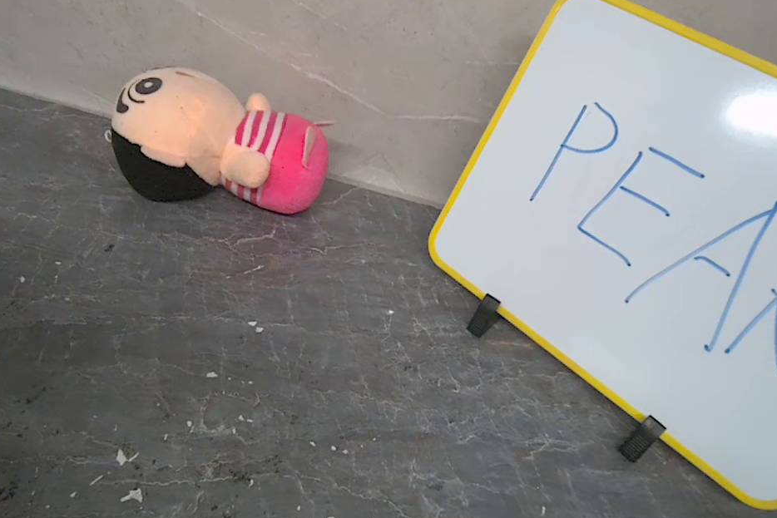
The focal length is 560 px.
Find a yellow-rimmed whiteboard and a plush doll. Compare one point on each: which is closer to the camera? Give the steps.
Yellow-rimmed whiteboard: pixel (744, 244), depth: about 34.8 cm
Plush doll: pixel (195, 140), depth: about 43.0 cm
Comparison: 34.8 < 43.0
Closer to the camera: yellow-rimmed whiteboard
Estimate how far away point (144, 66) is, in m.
0.55
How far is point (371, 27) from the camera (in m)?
0.50
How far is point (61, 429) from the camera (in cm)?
32.2
